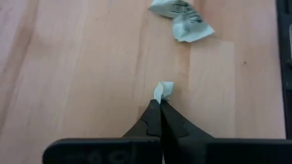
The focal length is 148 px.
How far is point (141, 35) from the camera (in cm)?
10.9
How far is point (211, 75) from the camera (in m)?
0.114
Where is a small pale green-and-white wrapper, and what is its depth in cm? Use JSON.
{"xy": [163, 90], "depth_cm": 9.8}
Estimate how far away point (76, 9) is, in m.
0.102
